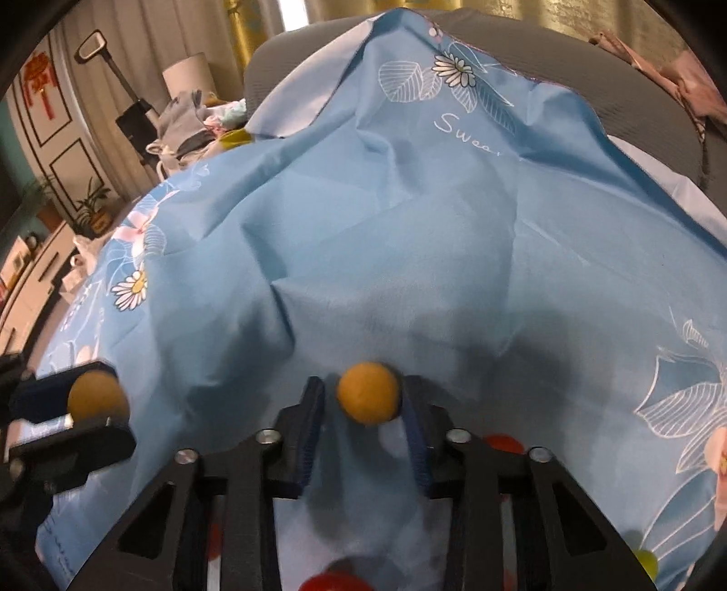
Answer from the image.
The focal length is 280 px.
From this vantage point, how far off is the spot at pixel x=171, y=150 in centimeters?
37.7 cm.
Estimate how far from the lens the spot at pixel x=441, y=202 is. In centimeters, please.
14.9 cm.
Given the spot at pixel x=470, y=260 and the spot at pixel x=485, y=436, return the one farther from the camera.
The spot at pixel x=470, y=260.
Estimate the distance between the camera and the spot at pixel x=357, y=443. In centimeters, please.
11.5 cm.
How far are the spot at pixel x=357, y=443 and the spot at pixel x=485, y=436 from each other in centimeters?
5.5 cm.
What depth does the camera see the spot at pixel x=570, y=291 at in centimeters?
12.6 cm.
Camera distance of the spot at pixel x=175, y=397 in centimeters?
10.2 cm.
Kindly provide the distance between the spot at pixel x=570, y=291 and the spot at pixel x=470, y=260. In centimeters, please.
6.7 cm.
